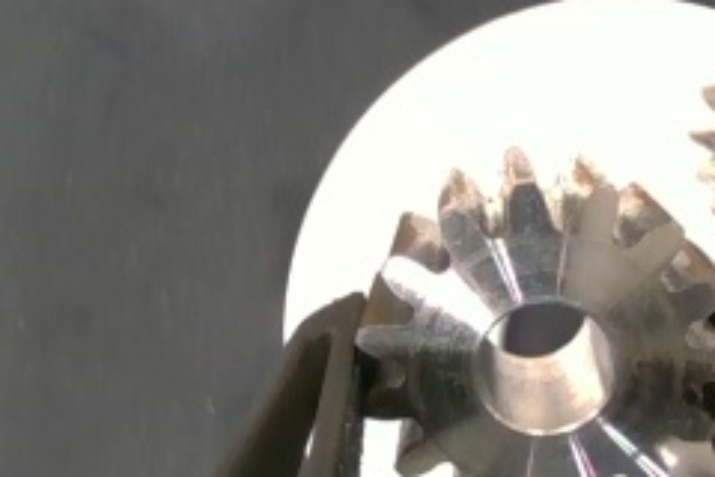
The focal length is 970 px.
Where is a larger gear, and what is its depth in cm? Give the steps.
Pixel: (603, 365)
Edge pixels: (380, 282), (704, 412)
Apparent span = sqrt((704 - 380)^2 + (412 - 282)^2) = 349 px
Real span: about 4.0 cm
Depth = focal length * real span / apparent span = 970 * 4.0 / 349 = 11.1 cm
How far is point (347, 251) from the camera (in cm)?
19.5
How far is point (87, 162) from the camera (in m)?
0.193
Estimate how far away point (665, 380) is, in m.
0.111
